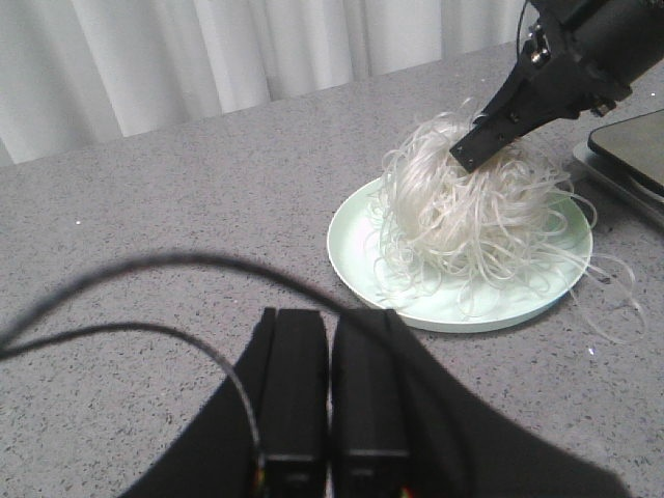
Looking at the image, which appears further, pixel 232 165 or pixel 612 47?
pixel 232 165

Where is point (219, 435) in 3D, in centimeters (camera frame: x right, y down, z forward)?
(-1.6, 3.0, 7.3)

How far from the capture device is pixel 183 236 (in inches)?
17.54

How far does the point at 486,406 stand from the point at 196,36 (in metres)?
0.62

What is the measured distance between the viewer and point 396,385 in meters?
0.09

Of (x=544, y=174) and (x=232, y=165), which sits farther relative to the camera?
(x=232, y=165)

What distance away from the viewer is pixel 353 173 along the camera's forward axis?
488 mm

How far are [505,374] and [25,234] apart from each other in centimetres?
44.0

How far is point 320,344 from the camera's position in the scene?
0.10 meters

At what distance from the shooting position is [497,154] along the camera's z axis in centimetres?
32.3

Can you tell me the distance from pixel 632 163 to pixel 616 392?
0.582 ft

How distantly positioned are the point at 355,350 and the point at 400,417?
19 mm

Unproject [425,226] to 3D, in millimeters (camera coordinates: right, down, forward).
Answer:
(60, 0, 328)

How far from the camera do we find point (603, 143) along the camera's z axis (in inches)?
15.57

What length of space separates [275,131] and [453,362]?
369 mm

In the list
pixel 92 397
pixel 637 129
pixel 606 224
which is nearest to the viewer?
pixel 92 397

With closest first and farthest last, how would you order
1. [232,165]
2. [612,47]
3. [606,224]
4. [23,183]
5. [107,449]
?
[612,47] → [107,449] → [606,224] → [232,165] → [23,183]

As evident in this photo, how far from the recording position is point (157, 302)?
382 mm

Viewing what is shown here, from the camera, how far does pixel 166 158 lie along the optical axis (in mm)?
571

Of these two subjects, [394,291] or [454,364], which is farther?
[394,291]

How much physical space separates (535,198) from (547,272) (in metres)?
0.06

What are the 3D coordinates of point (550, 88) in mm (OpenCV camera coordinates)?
(110, -70, 260)

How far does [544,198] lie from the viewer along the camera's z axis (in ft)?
1.04
